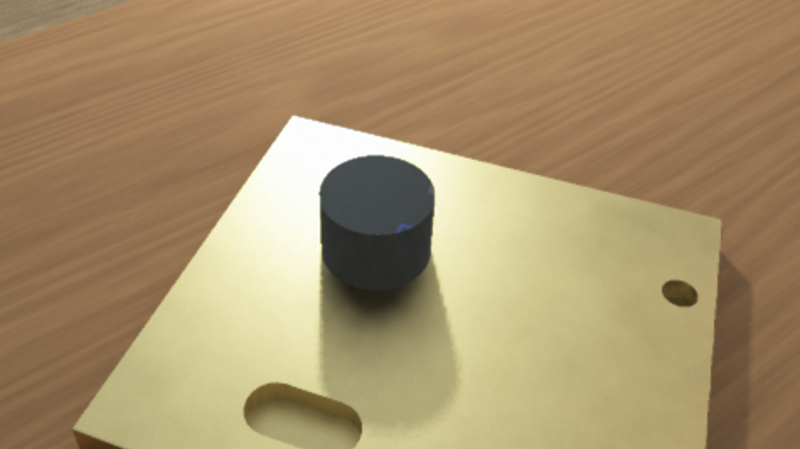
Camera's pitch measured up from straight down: 45°
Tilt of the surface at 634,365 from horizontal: 0°
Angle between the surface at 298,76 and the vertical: 90°
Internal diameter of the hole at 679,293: 1.5 cm
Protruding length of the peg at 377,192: 3.3 cm
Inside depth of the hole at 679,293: 1.1 cm
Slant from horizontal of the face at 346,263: 90°
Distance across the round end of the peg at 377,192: 4.9 cm
